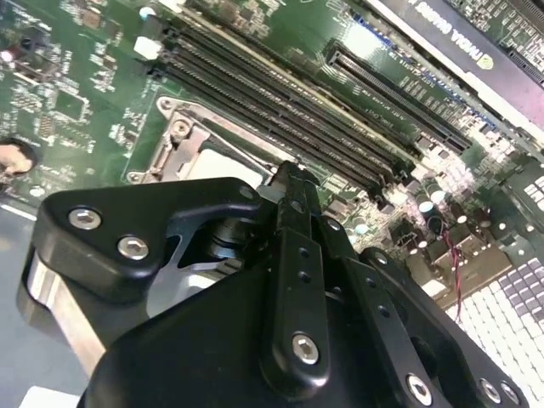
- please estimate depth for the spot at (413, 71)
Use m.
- 0.162 meters
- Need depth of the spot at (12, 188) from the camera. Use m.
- 0.219 meters
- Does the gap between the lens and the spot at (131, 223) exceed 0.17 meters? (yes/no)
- No
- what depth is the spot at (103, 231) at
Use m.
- 0.070 meters
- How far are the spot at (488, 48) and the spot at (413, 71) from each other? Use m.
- 0.074 meters
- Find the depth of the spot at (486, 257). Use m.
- 0.207 meters
